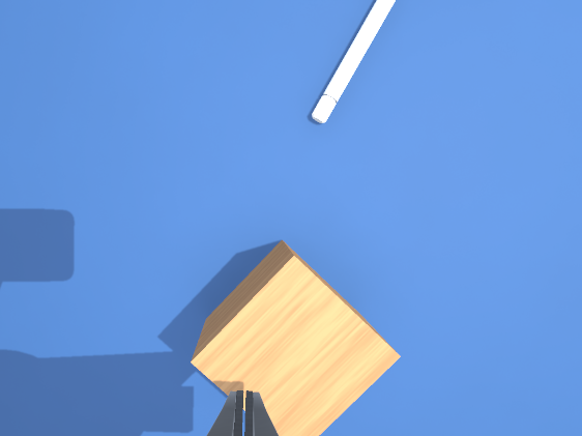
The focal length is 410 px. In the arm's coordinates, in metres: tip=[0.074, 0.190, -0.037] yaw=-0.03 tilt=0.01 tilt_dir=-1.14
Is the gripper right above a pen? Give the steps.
Pen: at (352, 59)
Spot straight below the gripper: (244, 386)
Error right in the picture ≈ 0.045 m
Error up in the picture ≈ 0.136 m
Picture right, in the arm's axes = (cos(yaw), sin(yaw)) = (cos(-0.03), sin(-0.03)) = (1.000, -0.030)
Picture up, in the arm's axes = (-sin(yaw), cos(yaw)) = (0.030, 1.000)
Move = error right × picture right + error up × picture up = 0.045 × (1.000, -0.030) + 0.136 × (0.030, 1.000) = (0.049, 0.135) m
New position = tip + move = (0.074, 0.190) + (0.049, 0.135) = (0.123, 0.325) m
Distance to move = √(0.049² + 0.135²) = 0.144 m
Lined up (within 0.02 m)? 0.144 ≥ 0.02, so no
